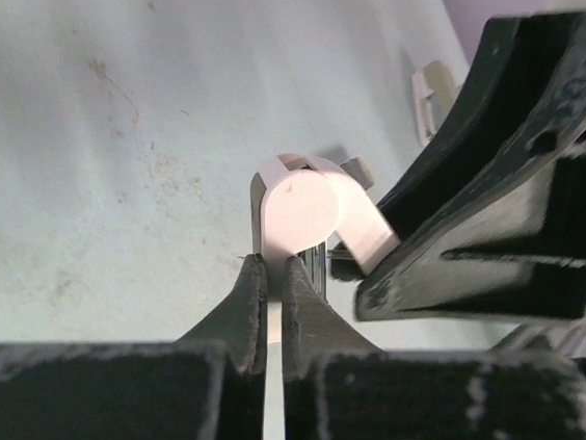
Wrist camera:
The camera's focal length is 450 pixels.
In terms of distance to the camera, between pixel column 571, row 127 and pixel column 413, row 197 the larger belongs to pixel column 413, row 197.
When pixel column 178, row 257 and pixel column 337, row 193 are compared by camera distance, the farther is pixel column 178, row 257.
The estimated distance from pixel column 413, row 197 to pixel column 272, row 227 is 6 cm.
The range from the camera to pixel column 272, row 227 is 14 cm.
Of pixel column 377, row 332 and pixel column 562, row 243, the camera is farther from pixel column 377, row 332.
